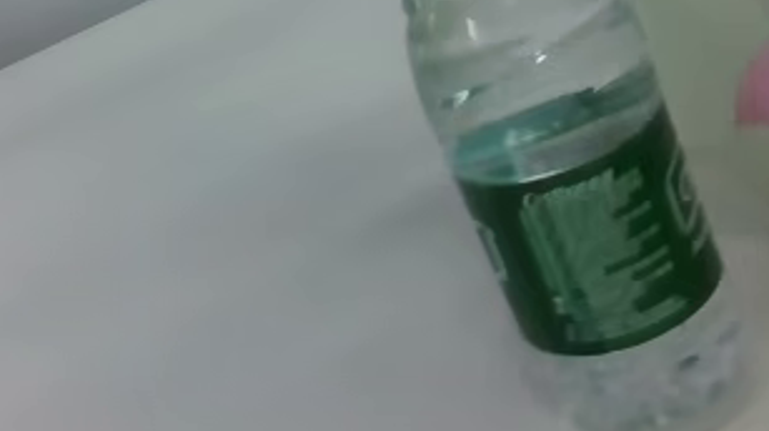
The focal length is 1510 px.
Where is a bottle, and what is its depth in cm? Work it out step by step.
Pixel: (527, 48)
Endpoints: (446, 151), (651, 70)
Size in the image = sqrt((651 - 446)**2 + (151 - 70)**2) = 220 px
Physical size ~ 5.7 cm
Depth = focal length * physical size / size in the image = 1510 * 5.7 / 220 = 39.1 cm
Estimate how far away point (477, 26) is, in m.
0.376
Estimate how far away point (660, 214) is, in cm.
39.3
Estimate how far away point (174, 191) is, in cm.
64.7
